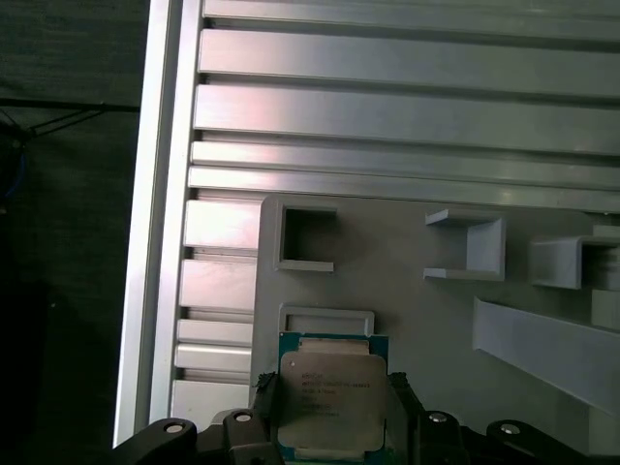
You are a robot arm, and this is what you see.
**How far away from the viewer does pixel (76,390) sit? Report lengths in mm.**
About 1079 mm from the camera.

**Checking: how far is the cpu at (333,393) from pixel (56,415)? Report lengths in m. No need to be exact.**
Just about 1.26 m.

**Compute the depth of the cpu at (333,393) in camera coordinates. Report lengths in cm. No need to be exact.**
Somewhere near 15 cm.

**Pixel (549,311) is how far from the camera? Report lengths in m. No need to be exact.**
0.25 m or so.

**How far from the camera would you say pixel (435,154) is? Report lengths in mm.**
Roughly 259 mm.

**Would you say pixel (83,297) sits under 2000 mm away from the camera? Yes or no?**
Yes.

